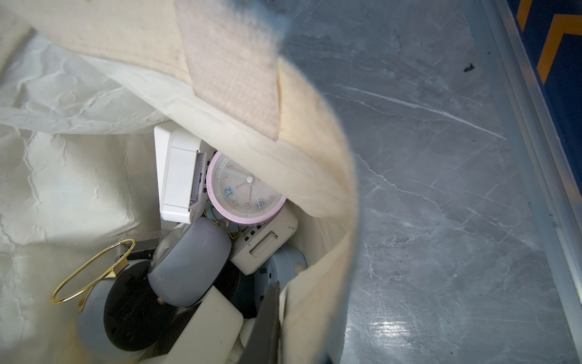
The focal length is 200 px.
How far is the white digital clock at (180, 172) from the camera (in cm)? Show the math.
Actual span ≈ 4.8 cm
Edge pixels: (157, 173), (206, 171)
Span in the image = √((206 - 157)² + (173 - 171)²) = 49 px
Distance from the camera = focal length × actual span / span in the image = 200 × 4.8 / 49 = 19.6 cm
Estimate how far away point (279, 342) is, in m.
0.067
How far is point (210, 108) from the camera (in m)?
0.074
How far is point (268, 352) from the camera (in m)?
0.058
